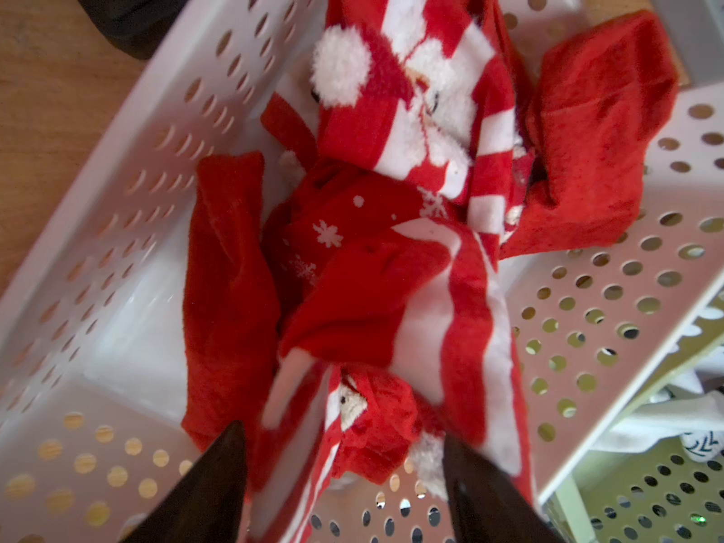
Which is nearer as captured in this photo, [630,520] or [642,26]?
[642,26]

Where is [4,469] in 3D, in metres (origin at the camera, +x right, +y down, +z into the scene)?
(-0.139, 0.073, 0.111)

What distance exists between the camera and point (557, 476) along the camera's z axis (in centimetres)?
14.6

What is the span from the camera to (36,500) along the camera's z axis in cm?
11.3

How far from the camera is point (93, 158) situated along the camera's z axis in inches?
2.63

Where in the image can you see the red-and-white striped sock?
(456, 330)

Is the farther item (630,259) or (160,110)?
(630,259)

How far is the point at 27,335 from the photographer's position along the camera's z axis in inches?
3.14

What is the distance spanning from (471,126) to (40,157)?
19.2cm

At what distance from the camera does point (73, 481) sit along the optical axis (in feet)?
0.41

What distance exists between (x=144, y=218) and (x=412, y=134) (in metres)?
0.10

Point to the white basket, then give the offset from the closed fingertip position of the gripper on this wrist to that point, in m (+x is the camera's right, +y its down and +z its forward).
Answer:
(113,235), offset (-0.072, -0.058, -0.006)

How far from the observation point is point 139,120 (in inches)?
2.65

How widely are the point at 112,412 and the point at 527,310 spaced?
0.808ft

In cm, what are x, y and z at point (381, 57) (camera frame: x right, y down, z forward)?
(0.6, -6.5, 9.7)

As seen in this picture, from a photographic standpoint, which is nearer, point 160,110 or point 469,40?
point 160,110

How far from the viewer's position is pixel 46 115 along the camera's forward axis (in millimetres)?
122

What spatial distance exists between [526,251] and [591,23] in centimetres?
10.4

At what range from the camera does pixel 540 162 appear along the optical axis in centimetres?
14.7
